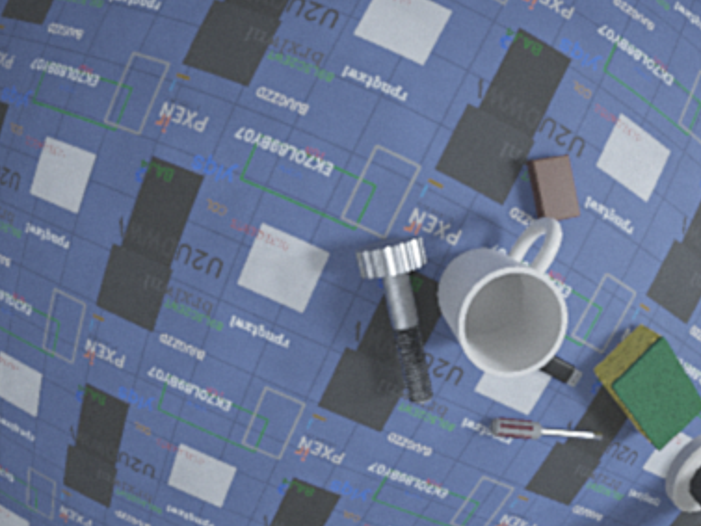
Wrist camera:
Measured from the camera, the block at (553, 188) is 33cm away.
The image puts the bolt at (400, 305) at a depth of 33cm.
The distance of the plug at (560, 370) from the surface at (599, 435) is about 8cm.
The image puts the screwdriver at (534, 430) at a depth of 36cm.
Measured from the camera, the surface at (66, 396) is 39cm away.
The camera is separated from the plug at (560, 370) by 36cm.
The depth of the surface at (517, 71) is 34cm.
